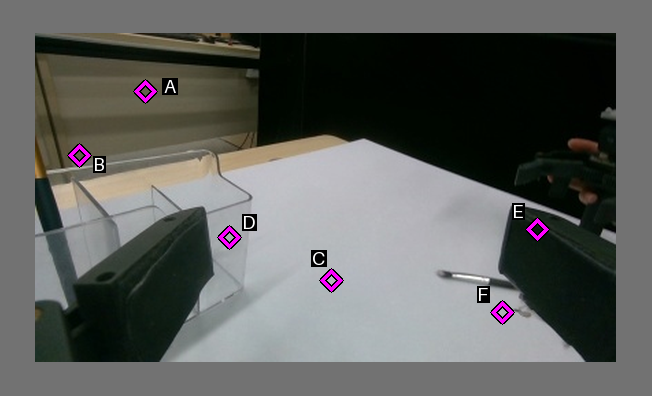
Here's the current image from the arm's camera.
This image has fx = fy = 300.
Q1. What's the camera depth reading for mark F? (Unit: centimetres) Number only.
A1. 27.9

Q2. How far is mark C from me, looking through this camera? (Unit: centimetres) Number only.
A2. 27.4

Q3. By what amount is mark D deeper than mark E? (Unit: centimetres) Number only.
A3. 12.8

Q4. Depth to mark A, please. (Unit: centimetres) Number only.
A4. 134.8

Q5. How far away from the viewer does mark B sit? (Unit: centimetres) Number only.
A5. 123.4

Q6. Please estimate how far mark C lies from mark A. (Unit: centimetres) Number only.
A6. 147.0

